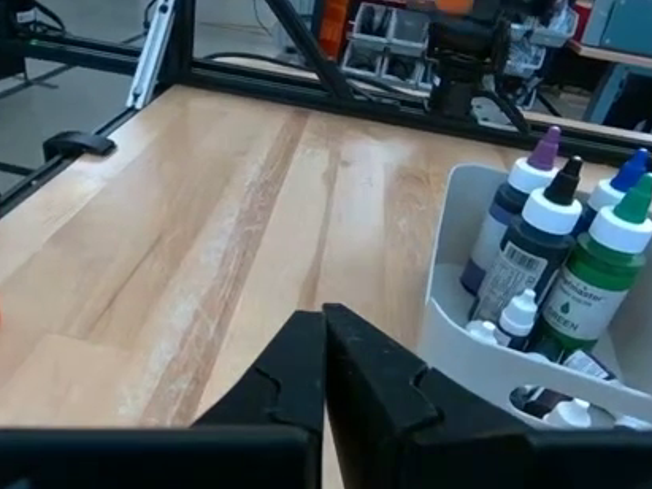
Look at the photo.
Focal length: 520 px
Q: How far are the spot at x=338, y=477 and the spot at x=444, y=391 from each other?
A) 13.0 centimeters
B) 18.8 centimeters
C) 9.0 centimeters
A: B) 18.8 centimeters
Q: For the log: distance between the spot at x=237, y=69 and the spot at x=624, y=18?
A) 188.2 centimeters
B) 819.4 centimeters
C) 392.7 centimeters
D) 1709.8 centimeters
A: A) 188.2 centimeters
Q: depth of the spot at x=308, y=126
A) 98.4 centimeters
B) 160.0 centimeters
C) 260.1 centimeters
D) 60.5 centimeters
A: D) 60.5 centimeters
